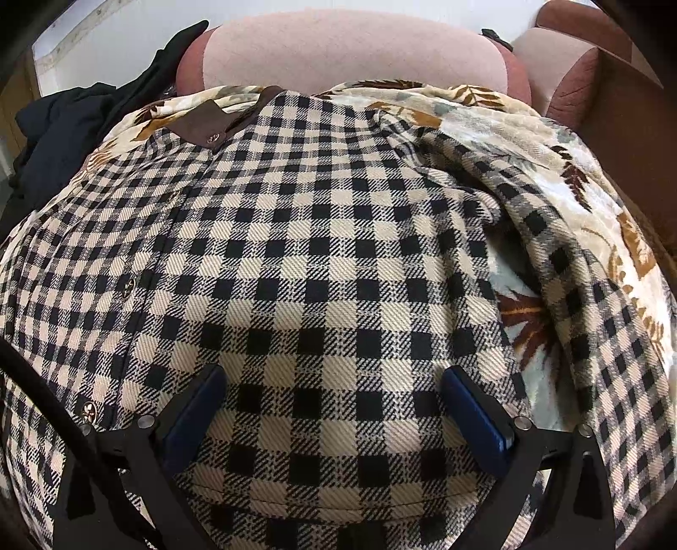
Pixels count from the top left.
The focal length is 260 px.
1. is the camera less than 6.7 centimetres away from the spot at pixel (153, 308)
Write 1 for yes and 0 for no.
0
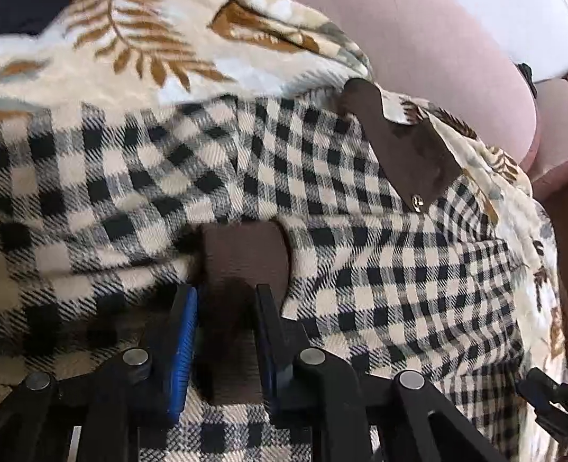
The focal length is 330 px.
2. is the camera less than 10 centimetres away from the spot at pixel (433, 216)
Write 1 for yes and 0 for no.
0
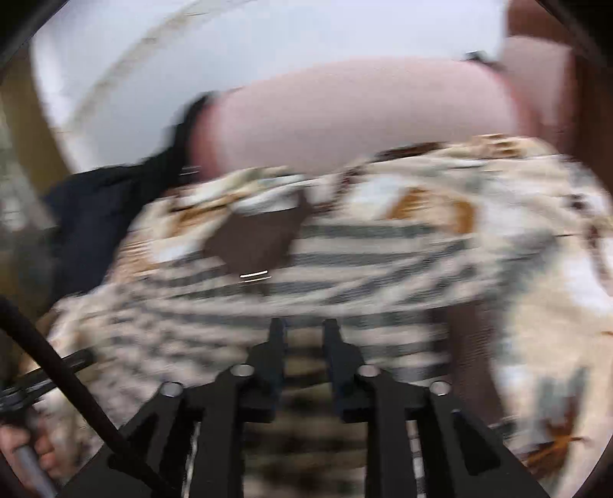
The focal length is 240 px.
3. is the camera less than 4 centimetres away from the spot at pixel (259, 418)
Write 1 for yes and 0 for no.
0
